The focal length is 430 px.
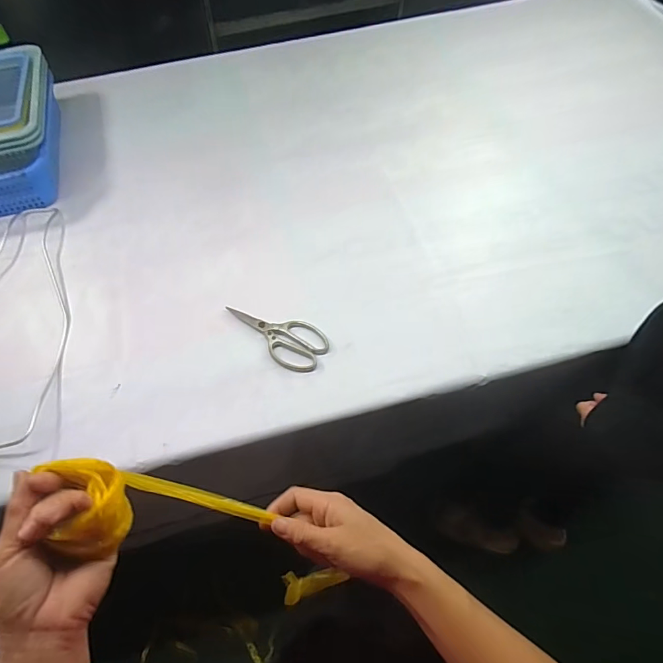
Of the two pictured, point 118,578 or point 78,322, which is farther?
point 118,578

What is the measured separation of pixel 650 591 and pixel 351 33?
1.779 m

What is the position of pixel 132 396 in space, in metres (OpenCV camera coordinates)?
(-0.343, 0.111, 0.702)

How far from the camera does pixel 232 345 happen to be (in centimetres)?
76.6

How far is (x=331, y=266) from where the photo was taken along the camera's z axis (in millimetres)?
892

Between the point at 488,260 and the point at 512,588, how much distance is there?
1004 mm

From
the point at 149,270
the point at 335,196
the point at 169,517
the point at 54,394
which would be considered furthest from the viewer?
the point at 169,517

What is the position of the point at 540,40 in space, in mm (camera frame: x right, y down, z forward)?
(625, -878, 1462)

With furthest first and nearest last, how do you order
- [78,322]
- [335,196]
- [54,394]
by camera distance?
[335,196] > [78,322] > [54,394]

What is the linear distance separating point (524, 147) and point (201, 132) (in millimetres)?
809

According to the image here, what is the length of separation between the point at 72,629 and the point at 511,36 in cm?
180.4

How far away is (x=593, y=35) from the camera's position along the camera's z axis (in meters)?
1.444

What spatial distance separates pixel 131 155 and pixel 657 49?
1.441 metres

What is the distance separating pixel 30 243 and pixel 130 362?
16.68 inches

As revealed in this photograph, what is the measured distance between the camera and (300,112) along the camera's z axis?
47.92 inches

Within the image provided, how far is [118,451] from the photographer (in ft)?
2.122

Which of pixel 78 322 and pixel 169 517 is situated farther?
pixel 169 517

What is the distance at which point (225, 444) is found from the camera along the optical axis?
67.3cm

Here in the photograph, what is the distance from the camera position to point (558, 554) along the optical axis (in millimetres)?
1187

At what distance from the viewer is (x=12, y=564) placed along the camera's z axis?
0.250 metres

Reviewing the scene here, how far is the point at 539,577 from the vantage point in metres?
1.224

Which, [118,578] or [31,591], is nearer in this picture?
[31,591]

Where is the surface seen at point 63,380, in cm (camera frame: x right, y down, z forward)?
(-47.3, 8.6, 71.4)
